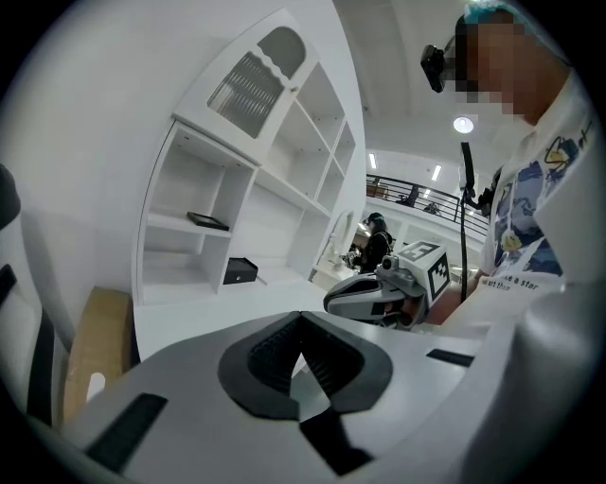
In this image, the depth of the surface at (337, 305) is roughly 17 centimeters.
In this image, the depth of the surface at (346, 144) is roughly 94 centimeters.
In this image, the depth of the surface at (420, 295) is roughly 15 centimeters.
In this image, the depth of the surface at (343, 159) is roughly 96 centimeters.
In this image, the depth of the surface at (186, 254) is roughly 53 centimeters.
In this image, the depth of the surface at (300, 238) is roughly 110 centimeters.
